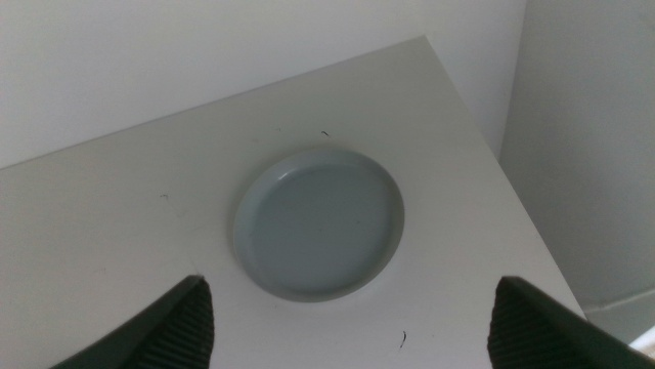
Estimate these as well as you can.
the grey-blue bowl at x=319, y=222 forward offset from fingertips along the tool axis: 357 millimetres
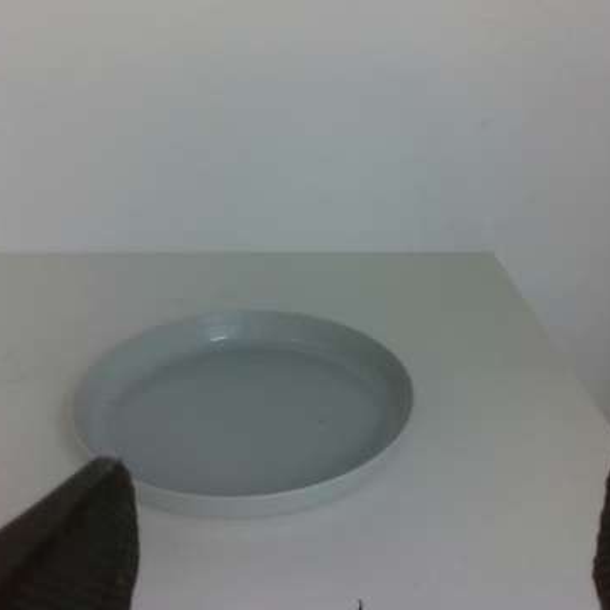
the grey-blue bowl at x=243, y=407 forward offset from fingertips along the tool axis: 290 millimetres
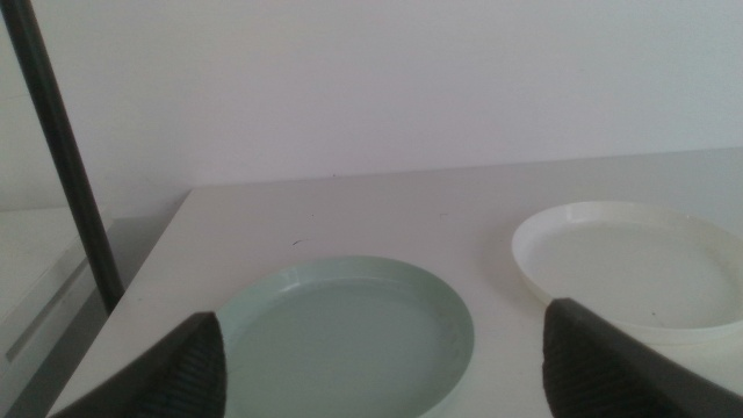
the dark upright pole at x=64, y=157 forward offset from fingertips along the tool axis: 283 millimetres
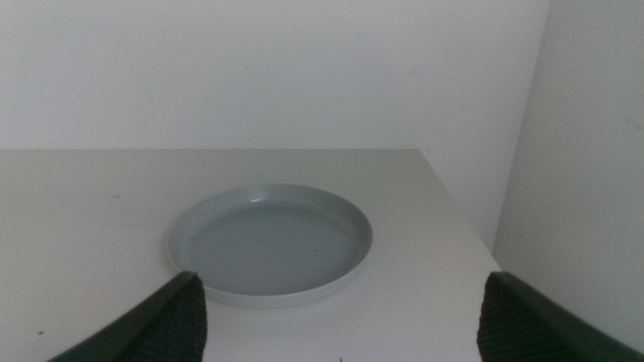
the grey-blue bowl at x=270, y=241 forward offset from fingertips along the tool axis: 288 millimetres
